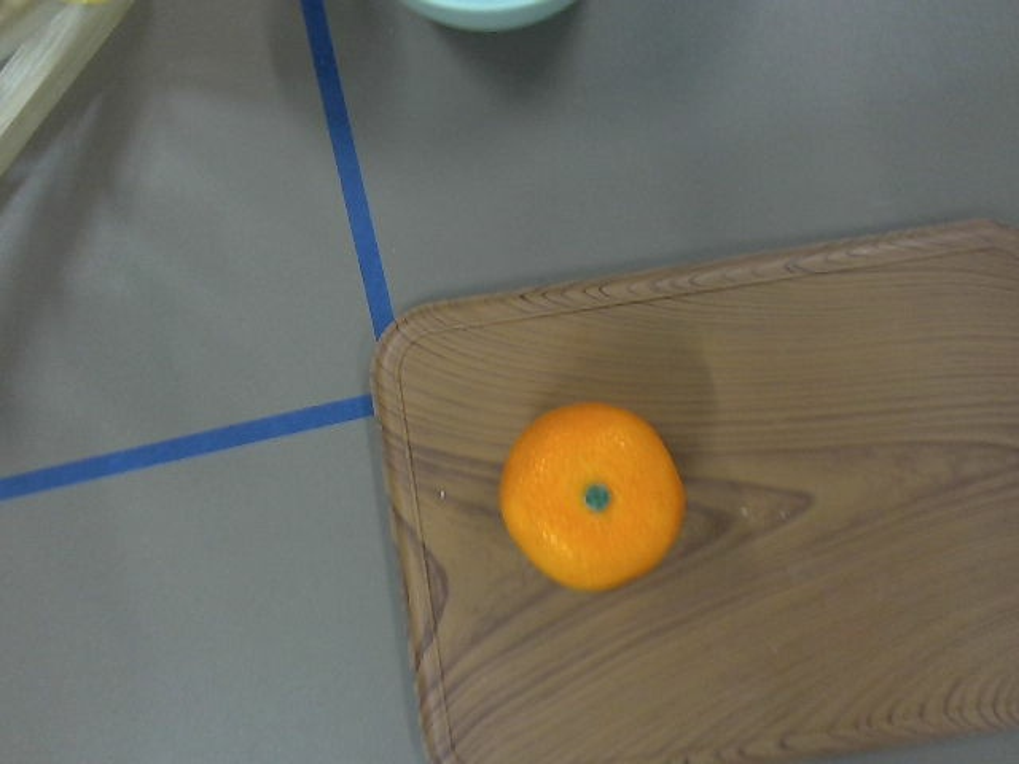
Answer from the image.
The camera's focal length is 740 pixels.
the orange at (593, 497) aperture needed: 2.7 inches
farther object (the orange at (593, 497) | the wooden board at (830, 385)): the wooden board
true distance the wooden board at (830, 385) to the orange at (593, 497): 5.0 inches
